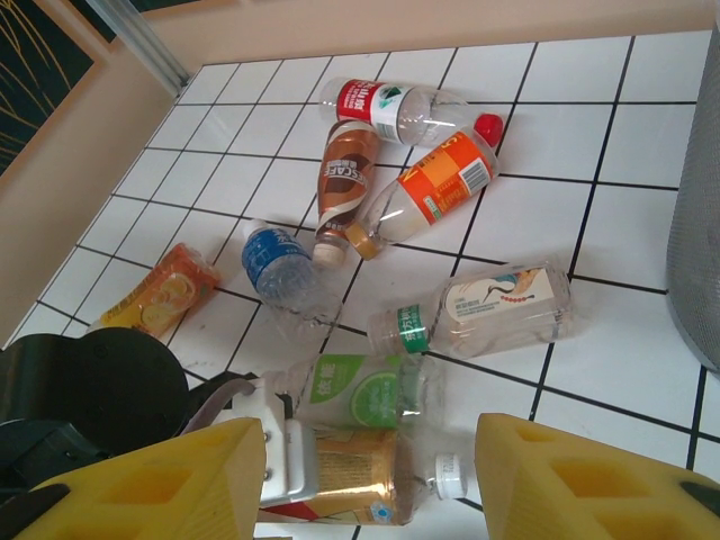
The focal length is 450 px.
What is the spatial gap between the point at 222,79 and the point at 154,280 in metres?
0.45

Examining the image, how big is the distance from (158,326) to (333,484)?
300mm

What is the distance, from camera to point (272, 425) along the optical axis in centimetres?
23.9

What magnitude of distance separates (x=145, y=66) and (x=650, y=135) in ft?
2.72

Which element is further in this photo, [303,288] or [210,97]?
[210,97]

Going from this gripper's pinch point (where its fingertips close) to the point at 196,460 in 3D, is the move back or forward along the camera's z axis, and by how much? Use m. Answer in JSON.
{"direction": "back", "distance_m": 0.023}

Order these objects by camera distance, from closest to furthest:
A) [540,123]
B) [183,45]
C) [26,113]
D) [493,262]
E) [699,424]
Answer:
[699,424]
[493,262]
[540,123]
[26,113]
[183,45]

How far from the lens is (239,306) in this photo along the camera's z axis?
0.51m

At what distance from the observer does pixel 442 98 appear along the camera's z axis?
20.08 inches

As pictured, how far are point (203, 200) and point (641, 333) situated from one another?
54.6cm

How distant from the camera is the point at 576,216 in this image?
402mm

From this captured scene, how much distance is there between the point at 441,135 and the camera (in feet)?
1.58

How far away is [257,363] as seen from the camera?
0.46 meters

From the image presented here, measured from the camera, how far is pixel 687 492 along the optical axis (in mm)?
60

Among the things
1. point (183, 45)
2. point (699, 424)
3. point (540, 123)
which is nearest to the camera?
point (699, 424)

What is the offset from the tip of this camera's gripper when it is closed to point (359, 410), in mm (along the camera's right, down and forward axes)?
(-2, 68, 242)

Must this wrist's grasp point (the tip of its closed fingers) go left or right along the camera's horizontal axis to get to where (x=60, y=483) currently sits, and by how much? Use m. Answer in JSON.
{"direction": "left", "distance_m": 0.046}

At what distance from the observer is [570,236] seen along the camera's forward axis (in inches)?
15.55

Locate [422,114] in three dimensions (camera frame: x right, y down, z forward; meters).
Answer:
(0.067, -0.172, 0.474)

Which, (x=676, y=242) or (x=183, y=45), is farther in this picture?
(x=183, y=45)

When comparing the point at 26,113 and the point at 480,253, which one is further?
the point at 26,113

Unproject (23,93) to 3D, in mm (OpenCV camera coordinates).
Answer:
(-516, -277, 675)

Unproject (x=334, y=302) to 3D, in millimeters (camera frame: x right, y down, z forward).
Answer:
(-25, 27, 443)

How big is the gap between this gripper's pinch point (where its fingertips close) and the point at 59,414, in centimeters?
13.1

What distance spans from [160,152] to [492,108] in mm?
537

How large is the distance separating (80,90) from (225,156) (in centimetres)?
31.3

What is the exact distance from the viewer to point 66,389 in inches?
6.53
